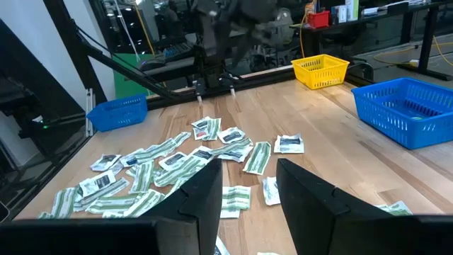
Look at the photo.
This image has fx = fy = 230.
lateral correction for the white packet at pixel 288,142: right: 3.7 inches
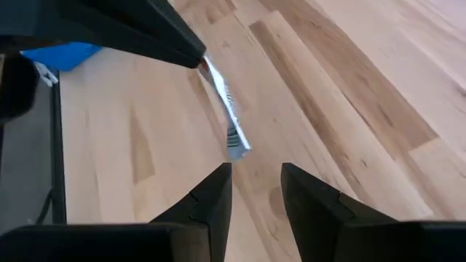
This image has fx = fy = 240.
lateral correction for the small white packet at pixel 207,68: left: 0.9 inches
